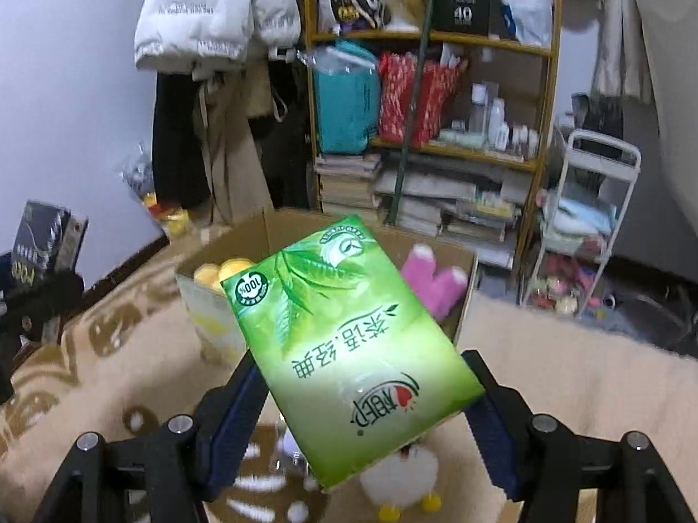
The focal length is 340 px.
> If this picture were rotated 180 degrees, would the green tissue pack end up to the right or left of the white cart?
Right.
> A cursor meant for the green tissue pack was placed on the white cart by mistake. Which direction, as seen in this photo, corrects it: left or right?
Left.
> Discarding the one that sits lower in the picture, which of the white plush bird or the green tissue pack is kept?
The green tissue pack.
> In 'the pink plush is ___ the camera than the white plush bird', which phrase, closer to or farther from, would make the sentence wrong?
Closer to.
